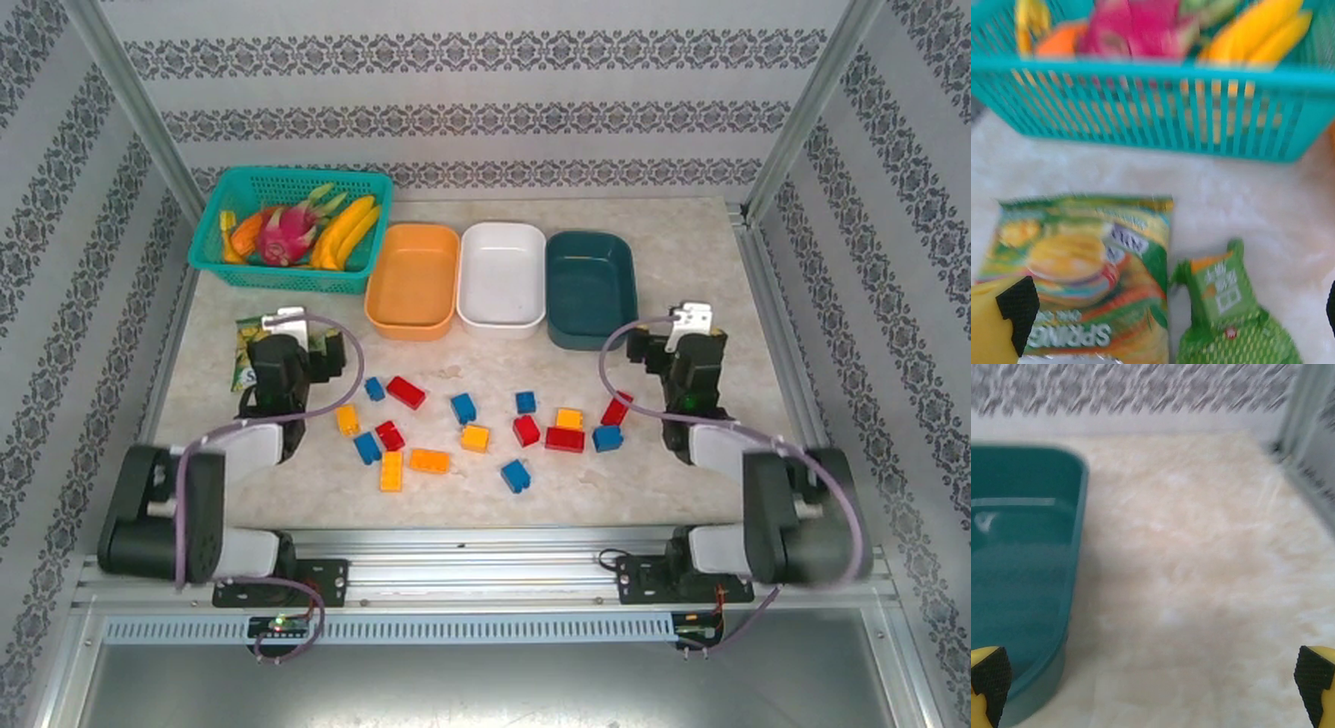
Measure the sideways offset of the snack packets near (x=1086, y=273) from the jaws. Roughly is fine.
Compared with the fingertips, the snack packets near (x=1086, y=273) sits off to the side by 2 inches to the left.
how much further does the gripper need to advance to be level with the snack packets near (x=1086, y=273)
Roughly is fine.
Looking down the gripper's axis, the fingertips are behind the snack packets near (x=1086, y=273) by 3 inches.
